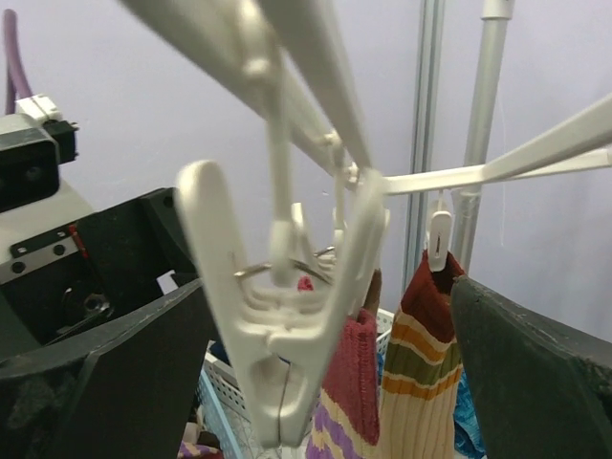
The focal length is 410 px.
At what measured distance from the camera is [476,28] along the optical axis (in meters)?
0.639

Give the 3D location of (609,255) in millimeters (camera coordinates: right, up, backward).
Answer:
(352, -30, -453)

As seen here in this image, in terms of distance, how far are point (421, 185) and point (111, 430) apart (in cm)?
23.7

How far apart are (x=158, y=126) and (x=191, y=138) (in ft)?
0.174

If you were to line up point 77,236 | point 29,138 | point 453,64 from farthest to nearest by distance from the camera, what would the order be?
point 453,64, point 77,236, point 29,138

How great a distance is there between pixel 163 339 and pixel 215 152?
0.631 m

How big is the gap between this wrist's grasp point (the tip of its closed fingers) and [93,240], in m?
0.154

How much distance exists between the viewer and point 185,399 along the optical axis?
0.402ft

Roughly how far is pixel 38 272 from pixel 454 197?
343 mm

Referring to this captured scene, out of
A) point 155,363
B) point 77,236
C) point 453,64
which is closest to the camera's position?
point 155,363

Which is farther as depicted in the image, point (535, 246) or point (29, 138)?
point (535, 246)

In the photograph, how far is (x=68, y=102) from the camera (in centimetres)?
63.4

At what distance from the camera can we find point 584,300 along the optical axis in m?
0.491

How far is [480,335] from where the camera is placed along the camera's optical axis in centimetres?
11.5

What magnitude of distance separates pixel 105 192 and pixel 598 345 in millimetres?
718

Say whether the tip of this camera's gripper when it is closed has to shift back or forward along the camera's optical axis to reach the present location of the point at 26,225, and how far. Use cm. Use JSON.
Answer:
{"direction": "forward", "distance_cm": 7.9}

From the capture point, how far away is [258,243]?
0.776m

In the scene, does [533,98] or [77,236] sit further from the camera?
[533,98]

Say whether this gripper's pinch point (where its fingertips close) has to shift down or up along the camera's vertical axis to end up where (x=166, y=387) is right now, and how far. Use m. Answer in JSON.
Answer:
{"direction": "down", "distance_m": 0.022}

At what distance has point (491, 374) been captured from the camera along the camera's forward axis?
0.353 feet

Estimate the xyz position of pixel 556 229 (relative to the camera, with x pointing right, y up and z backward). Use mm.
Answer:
(330, -1, -522)

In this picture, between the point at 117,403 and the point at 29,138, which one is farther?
the point at 29,138

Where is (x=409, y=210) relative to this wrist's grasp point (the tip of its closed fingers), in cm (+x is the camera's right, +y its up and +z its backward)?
(20.5, 5.8, -69.0)

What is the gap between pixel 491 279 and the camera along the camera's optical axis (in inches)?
25.61

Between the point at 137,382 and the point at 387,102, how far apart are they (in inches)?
29.28

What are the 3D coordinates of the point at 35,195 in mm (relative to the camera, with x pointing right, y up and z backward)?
(-143, 18, -228)

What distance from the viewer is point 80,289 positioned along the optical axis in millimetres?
237
